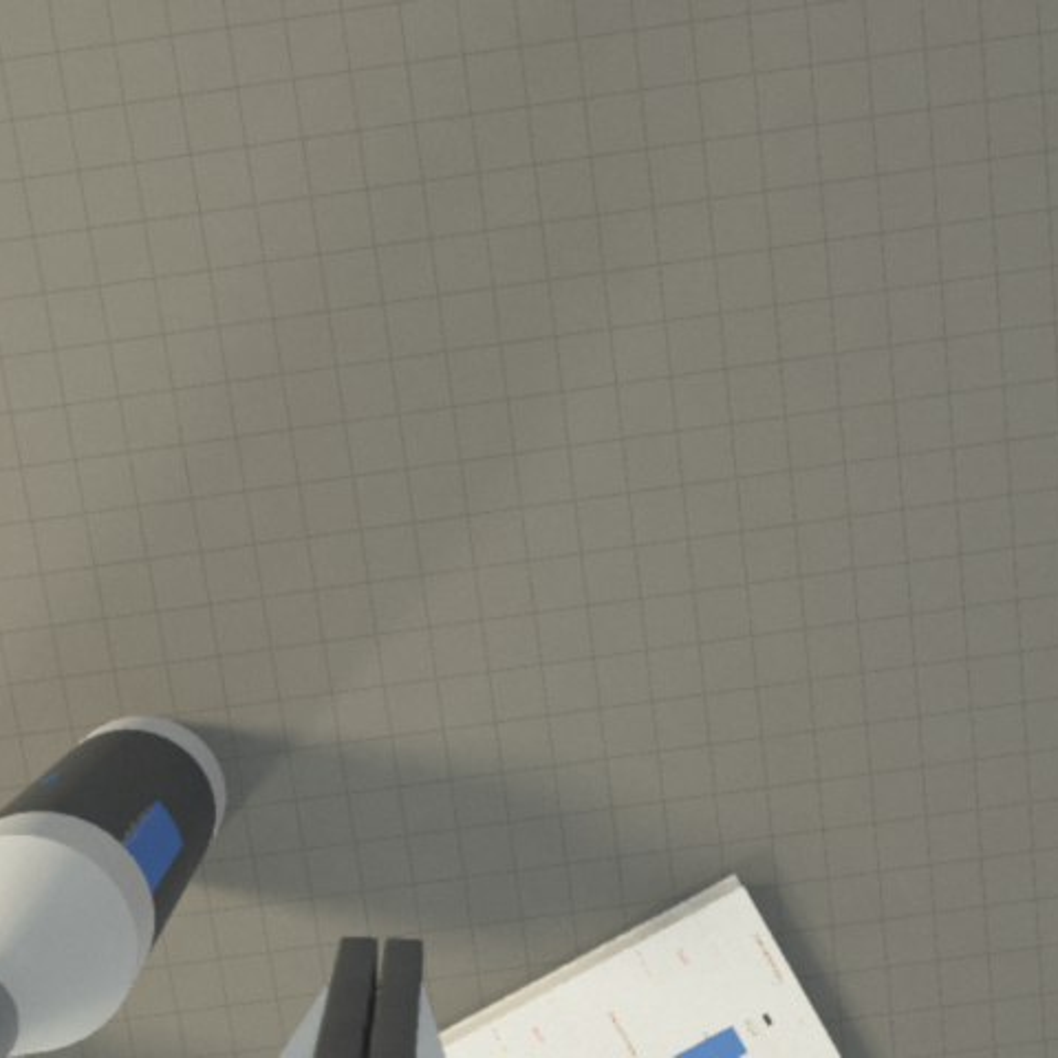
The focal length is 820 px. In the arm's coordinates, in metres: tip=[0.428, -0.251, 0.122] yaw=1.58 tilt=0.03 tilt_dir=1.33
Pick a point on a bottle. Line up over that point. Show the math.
Bottle: pixel (56, 898)
Going straight down, the gripper lands at: (411, 671)
Offset right in the image: about -0.093 m
Offset up in the image: about -0.034 m
Image right, in the arm's axes = (cos(yaw), sin(yaw)) = (cos(1.58), sin(1.58)) = (-0.009, 1.000)
Image up, in the arm's axes = (-sin(yaw), cos(yaw)) = (-1.000, -0.009)
Move = offset right * image right + offset up * image up = -0.093 * (-0.009, 1.000) + (-0.034) * (-1.000, -0.009) = (0.035, -0.093) m
Target = tip + move = (0.428, -0.251) + (0.035, -0.093) = (0.463, -0.344) m
Distance to move = sqrt(0.035^2 + (-0.093)^2) = 0.099 m
Lined up before the move (within 0.02 m)? 0.099 >= 0.02, so no
